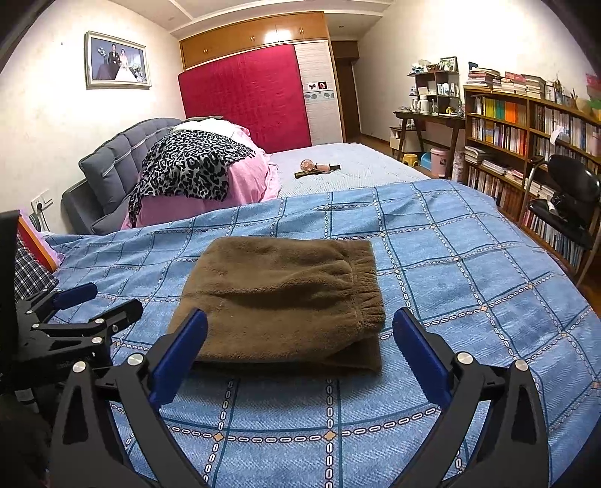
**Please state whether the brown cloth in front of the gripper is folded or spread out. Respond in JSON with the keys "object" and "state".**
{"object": "brown cloth", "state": "folded"}

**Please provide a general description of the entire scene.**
The photo shows a bedroom in which a brown cloth rests on a blue patterned cover in the foreground, between the arms of black and blue grippers. Behind it is a bed with a grey headboard, partly covered by pink and animal-print fabrics, beneath a framed wedding picture on the wall. A filled bookcase, a desk and a black chair stand on the right side of the room.

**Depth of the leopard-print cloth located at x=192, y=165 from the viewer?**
95.3 centimeters

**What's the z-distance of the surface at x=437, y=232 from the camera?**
45.6 centimeters

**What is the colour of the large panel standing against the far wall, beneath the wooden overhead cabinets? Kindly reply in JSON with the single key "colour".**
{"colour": "red"}

